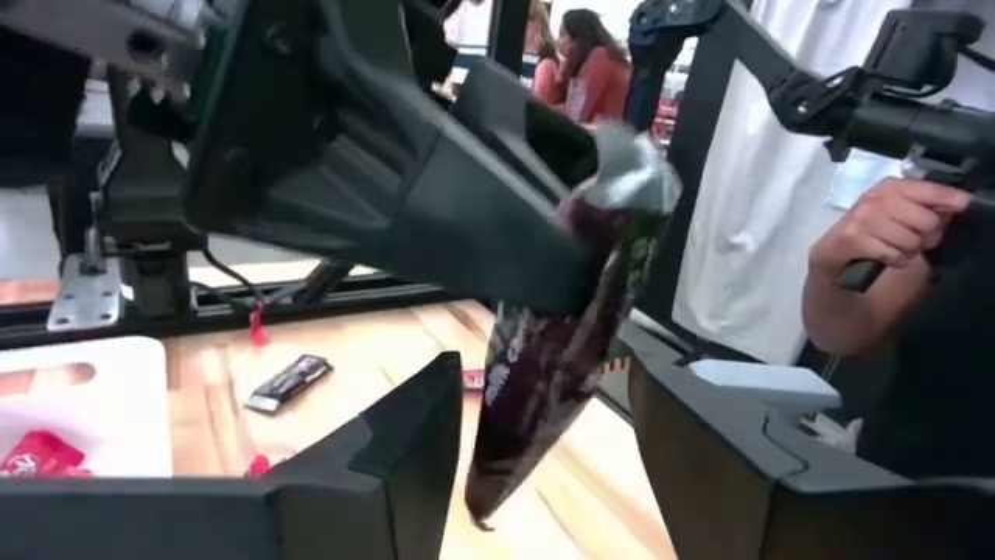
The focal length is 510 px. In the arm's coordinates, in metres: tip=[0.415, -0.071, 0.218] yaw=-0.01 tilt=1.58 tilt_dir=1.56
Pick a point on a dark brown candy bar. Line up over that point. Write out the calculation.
Dark brown candy bar: at (543, 350)
Going straight down, the gripper lands: below the picture
Offset right in the picture ≈ -0.005 m
Offset up in the picture ≈ -0.020 m, after correcting for the viewing angle (in raw pixels, the point is above the landing spot)
Picture right, in the arm's axes = (cos(yaw), sin(yaw)) = (cos(-0.01), sin(-0.01)) = (1.000, -0.010)
Picture up, in the arm's axes = (-sin(yaw), cos(yaw)) = (0.010, 1.000)
Move = offset right × picture right + offset up × picture up = -0.005 × (1.000, -0.010) + (-0.020) × (0.010, 1.000) = (-0.005, -0.020) m
New position = tip + move = (0.415, -0.071) + (-0.005, -0.020) = (0.410, -0.091) m
Length of the move = √((-0.005)² + (-0.020)²) = 0.021 m
Already lined up (within 0.02 m)? 0.021 ≥ 0.02, so no
